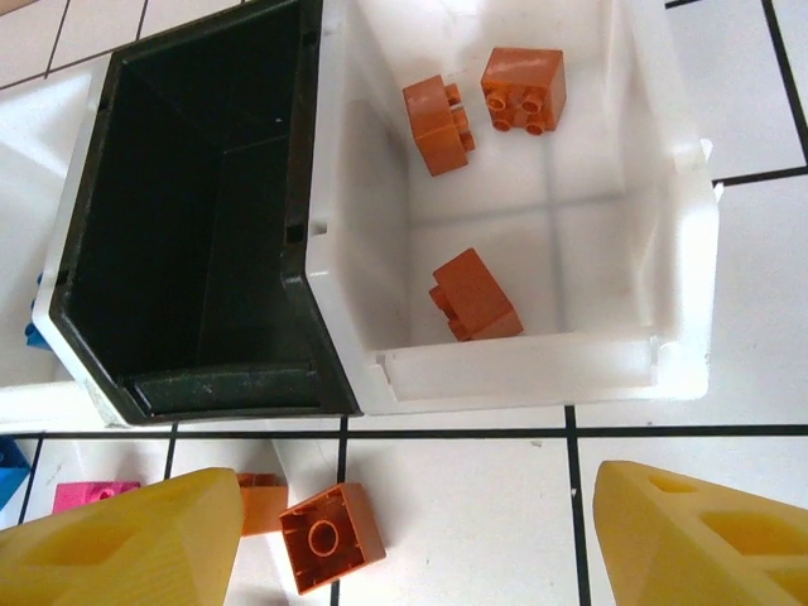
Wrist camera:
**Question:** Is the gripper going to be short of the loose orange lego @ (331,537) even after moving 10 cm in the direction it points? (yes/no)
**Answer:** no

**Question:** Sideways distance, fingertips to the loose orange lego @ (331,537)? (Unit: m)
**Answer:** left: 0.031 m

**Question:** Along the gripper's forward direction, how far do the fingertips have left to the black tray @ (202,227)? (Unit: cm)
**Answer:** 19.6 cm

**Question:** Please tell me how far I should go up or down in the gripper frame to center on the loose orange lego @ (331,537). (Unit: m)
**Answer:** down: 0.097 m

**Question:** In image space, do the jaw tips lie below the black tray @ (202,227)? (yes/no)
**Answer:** yes

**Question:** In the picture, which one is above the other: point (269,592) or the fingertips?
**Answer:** the fingertips

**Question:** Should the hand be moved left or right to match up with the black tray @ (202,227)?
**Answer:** left

